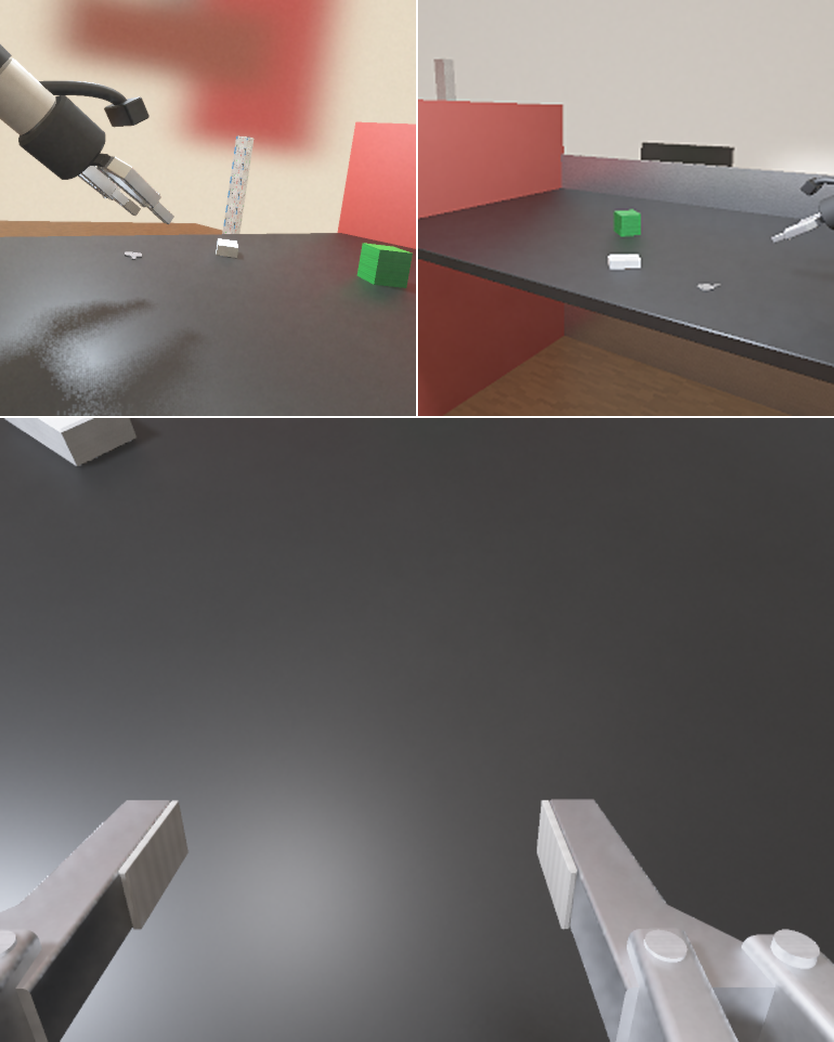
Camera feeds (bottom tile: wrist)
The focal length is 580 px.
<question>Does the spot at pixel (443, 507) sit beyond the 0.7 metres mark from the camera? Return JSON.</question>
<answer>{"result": false}</answer>
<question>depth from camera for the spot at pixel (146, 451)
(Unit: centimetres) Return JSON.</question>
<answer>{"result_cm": 31.7}</answer>
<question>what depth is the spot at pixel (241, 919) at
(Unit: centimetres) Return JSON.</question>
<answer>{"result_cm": 18.0}</answer>
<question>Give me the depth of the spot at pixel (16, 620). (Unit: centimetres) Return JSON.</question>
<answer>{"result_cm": 24.5}</answer>
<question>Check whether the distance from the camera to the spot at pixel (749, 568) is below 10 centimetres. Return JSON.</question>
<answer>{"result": false}</answer>
